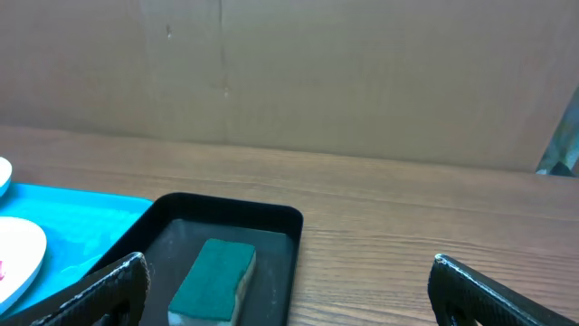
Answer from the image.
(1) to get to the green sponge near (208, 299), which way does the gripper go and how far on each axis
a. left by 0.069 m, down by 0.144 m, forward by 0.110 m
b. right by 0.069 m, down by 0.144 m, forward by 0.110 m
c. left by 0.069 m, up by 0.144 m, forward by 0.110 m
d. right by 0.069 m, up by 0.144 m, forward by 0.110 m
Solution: a
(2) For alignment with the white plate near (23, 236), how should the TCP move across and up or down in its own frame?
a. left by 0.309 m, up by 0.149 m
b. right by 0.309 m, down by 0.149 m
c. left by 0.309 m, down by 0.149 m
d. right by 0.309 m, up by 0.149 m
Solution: c
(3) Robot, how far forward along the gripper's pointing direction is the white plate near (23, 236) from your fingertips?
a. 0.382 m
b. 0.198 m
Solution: b
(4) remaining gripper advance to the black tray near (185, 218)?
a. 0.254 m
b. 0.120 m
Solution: a
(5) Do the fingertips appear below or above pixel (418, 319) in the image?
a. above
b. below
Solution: a
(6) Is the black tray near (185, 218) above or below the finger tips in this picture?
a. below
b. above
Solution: b
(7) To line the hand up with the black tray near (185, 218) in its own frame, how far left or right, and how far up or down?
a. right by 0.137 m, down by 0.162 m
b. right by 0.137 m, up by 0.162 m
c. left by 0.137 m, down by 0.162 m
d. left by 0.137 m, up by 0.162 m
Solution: c
